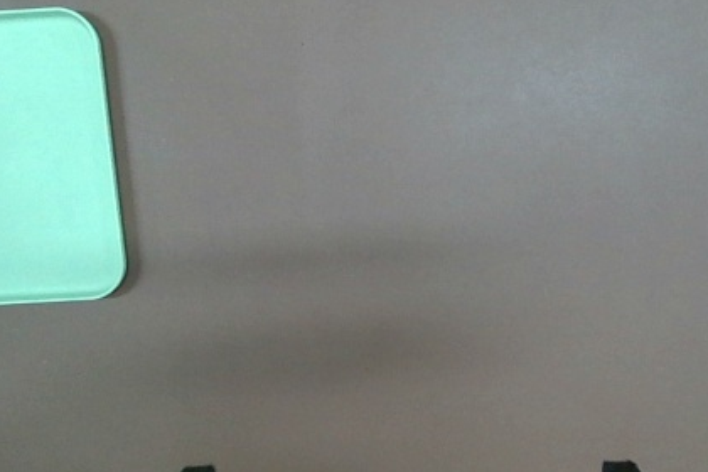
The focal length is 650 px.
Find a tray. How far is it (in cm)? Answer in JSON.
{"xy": [14, 172], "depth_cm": 59.8}
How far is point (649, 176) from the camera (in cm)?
59.7
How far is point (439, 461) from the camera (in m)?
0.634
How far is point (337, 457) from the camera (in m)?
0.634
